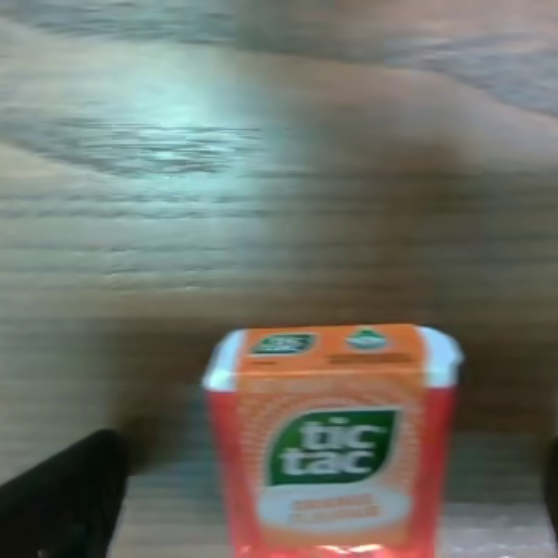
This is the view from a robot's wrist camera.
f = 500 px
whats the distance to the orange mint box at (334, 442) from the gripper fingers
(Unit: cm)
1.9

